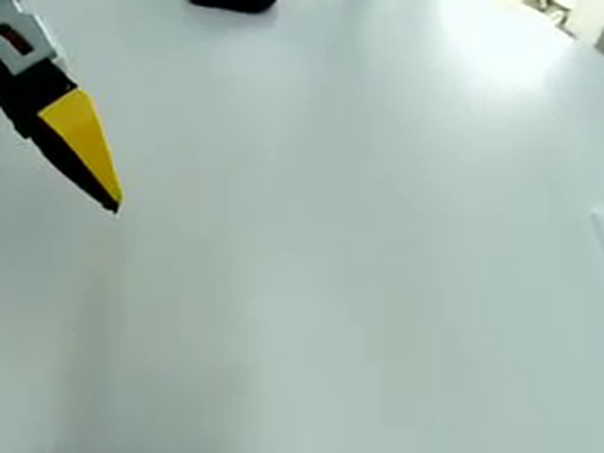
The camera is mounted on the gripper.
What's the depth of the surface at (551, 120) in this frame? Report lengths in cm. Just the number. 43.4
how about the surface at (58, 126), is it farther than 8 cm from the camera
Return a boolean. True
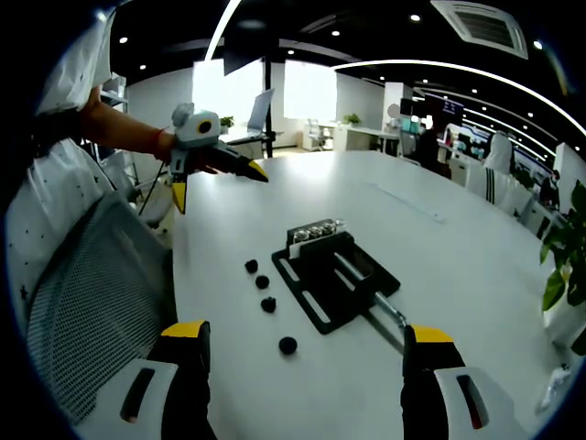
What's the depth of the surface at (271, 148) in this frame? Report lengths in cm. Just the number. 101.1
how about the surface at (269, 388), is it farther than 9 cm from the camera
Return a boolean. True
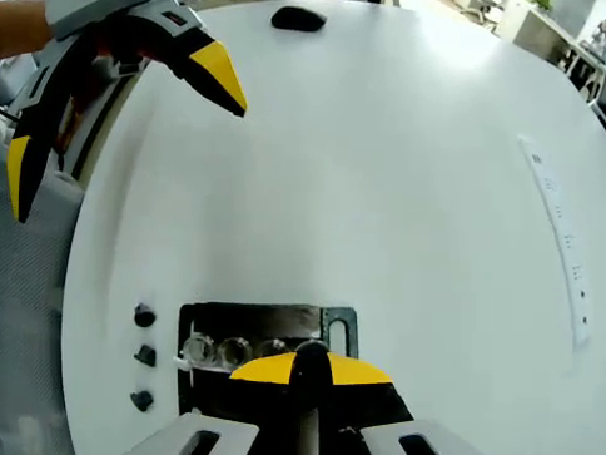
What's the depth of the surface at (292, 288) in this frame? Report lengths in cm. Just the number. 20.4
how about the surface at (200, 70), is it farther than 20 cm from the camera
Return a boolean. False
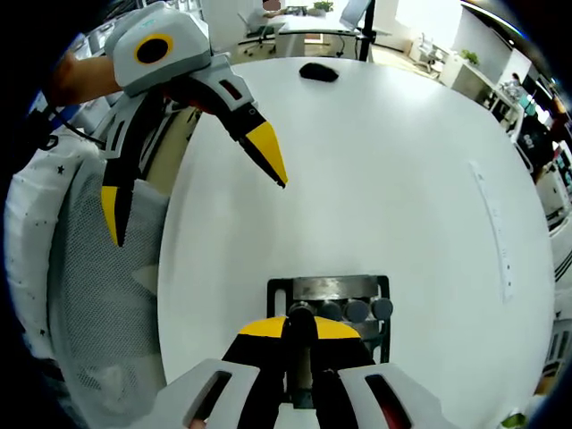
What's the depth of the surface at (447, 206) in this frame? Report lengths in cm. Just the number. 23.3
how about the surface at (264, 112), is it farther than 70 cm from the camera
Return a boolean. False
